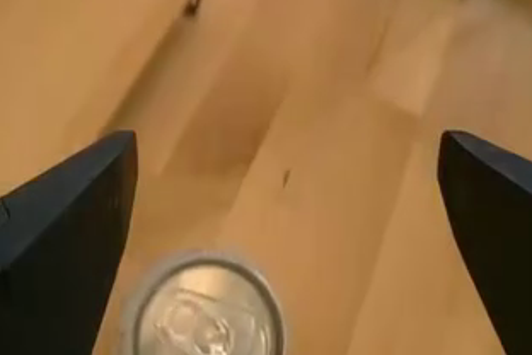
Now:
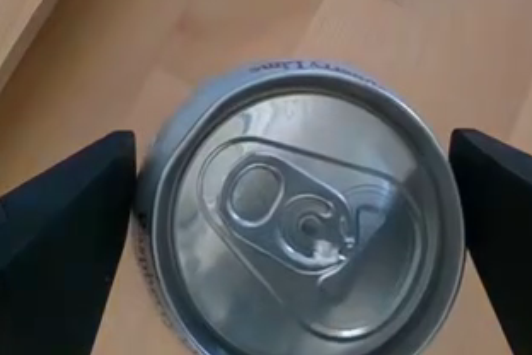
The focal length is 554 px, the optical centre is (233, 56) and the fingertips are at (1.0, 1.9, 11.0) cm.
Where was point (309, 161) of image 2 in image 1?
[211, 303]
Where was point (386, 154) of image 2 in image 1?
[252, 302]
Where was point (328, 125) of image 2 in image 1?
[222, 285]
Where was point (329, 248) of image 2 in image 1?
[218, 350]
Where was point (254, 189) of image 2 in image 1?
[182, 317]
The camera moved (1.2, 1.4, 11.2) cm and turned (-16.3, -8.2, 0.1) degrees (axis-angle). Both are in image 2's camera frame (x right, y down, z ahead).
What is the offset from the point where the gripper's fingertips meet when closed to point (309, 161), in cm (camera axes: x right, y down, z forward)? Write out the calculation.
In image 1: (211, 303)
Lens distortion: too large to triangulate
Depth by eye ≈ 9.8 cm
Right of the camera = (x − centre x) × depth / focal length = (309 − 233) × 9.8 / 554 = 1.3 cm
Down from the camera = (y − centre y) × depth / focal length = (161 − 56) × 9.8 / 554 = 1.9 cm
Offset = (right, down, depth) − fingertips = (1.3, 1.9, 9.8) − (1.0, 1.9, 11.0) = (0.3, 0.0, -1.2) cm
Between the fingers? yes
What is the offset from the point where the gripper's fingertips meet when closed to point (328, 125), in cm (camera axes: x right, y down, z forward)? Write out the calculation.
In image 1: (222, 285)
Lens distortion: too large to triangulate
Depth by eye ≈ 9.9 cm
Right of the camera = (x − centre x) × depth / focal length = (328 − 233) × 9.9 / 554 = 1.7 cm
Down from the camera = (y − centre y) × depth / focal length = (125 − 56) × 9.9 / 554 = 1.2 cm
Offset = (right, down, depth) − fingertips = (1.7, 1.2, 9.9) − (1.0, 1.9, 11.0) = (0.7, -0.7, -1.1) cm
Between the fingers? maybe
